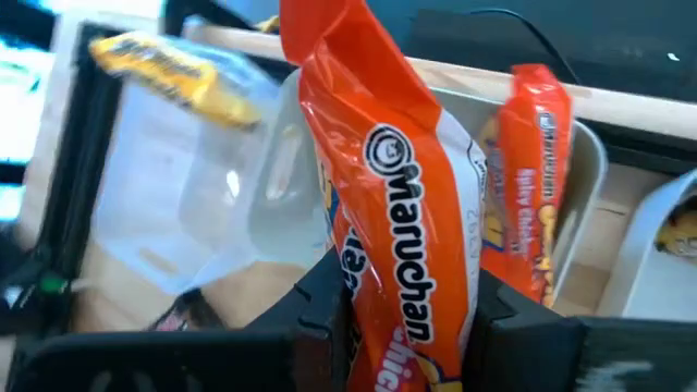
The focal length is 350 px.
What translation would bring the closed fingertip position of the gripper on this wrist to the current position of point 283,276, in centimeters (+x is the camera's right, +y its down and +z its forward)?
(-7.7, 5.5, 22.5)

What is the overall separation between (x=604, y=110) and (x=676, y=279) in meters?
0.111

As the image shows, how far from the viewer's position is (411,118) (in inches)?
2.56

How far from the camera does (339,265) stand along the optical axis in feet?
0.280

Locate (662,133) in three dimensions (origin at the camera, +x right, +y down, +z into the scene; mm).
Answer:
(174, -36, 198)

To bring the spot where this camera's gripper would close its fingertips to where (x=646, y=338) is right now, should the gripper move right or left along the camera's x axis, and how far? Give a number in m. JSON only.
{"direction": "right", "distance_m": 0.019}

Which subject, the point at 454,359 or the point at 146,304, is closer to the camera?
the point at 454,359

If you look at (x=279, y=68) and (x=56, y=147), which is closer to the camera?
(x=279, y=68)

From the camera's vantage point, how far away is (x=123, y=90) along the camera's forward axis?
0.444 meters

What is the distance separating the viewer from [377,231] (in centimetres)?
6.4

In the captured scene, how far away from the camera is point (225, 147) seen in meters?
0.369

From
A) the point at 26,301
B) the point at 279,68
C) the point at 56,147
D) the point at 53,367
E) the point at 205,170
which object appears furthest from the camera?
the point at 56,147

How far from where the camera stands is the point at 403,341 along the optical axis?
0.223 ft

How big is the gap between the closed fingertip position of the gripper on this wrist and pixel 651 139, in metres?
0.192

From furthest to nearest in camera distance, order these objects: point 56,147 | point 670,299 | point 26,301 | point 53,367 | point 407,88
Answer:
point 56,147
point 26,301
point 670,299
point 407,88
point 53,367

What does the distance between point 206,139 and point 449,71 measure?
26.1 cm

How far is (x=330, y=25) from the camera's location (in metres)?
0.072

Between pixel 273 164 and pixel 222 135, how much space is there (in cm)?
14.7

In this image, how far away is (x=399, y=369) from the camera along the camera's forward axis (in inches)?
2.72

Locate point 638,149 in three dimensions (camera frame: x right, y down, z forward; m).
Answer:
(0.169, -0.029, 0.207)

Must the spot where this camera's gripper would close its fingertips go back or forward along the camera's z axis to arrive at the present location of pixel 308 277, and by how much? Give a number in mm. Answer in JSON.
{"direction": "back", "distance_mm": 30}

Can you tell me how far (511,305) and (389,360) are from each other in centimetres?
2.6

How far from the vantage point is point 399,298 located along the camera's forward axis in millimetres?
65

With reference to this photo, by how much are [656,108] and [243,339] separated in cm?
26.1

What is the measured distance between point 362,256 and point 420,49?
26.5 centimetres

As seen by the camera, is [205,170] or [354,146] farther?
[205,170]

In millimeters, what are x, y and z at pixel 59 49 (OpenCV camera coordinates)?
(-422, -213, 501)
